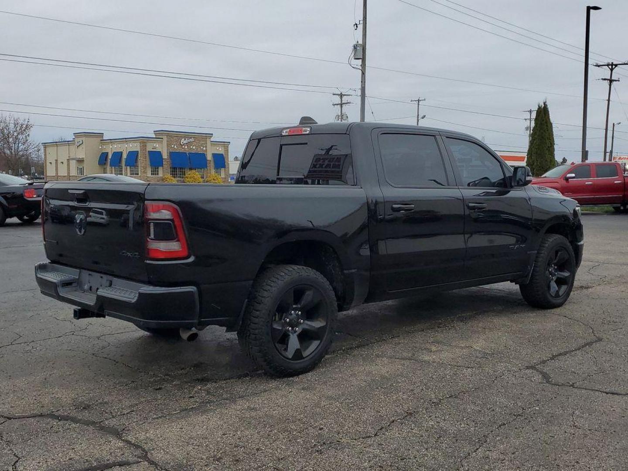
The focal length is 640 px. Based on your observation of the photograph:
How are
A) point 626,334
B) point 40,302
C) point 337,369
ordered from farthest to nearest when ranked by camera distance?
point 40,302
point 626,334
point 337,369

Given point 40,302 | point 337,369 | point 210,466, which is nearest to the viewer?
point 210,466

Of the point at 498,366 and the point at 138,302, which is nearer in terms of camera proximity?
the point at 138,302

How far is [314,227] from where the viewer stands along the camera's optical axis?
180 inches

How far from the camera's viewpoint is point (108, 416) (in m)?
3.81

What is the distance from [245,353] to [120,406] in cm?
90

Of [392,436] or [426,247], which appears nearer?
[392,436]

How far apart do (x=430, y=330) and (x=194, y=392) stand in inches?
99.4

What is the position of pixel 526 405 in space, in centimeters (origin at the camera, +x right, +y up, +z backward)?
(133, -106, -398)

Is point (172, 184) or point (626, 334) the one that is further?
point (626, 334)

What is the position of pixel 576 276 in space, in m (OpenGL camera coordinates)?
(3.78, -0.59, -9.14)

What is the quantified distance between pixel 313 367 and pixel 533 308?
3.23 meters

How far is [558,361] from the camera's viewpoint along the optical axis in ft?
16.0

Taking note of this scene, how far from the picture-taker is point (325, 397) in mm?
4121

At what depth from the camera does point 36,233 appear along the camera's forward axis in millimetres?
14633

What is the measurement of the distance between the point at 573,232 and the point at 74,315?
5.25 meters

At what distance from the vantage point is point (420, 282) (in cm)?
546

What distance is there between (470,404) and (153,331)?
263 centimetres

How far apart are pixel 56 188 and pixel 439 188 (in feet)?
10.3

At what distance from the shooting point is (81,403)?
159 inches

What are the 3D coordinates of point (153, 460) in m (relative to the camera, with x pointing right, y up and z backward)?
(-0.81, -1.14, -3.23)

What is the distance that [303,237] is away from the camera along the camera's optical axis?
179 inches

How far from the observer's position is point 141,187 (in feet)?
13.0
